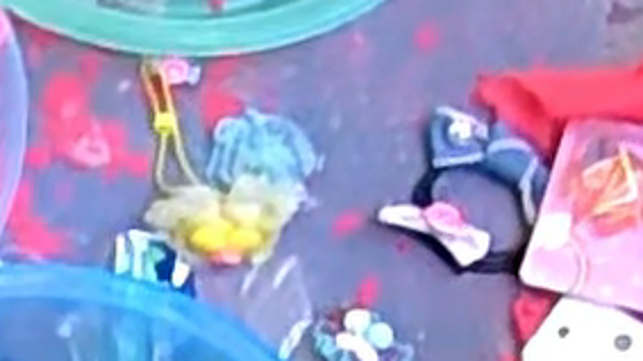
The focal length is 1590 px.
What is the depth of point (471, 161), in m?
0.633
